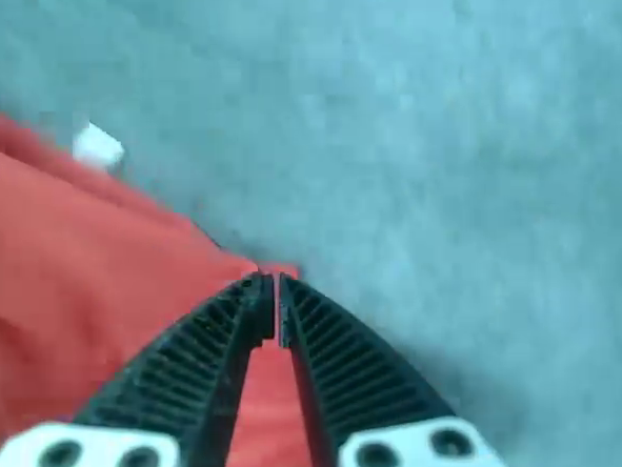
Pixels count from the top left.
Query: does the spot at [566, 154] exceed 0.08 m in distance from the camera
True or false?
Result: True.
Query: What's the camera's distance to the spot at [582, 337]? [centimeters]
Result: 20.7 cm.
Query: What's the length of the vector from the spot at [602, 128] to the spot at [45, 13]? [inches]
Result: 8.3 in.
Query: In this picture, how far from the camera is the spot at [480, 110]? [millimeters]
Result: 179 mm.
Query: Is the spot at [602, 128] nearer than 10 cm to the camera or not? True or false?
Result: False.
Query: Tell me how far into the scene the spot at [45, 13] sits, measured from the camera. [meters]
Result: 0.175 m.
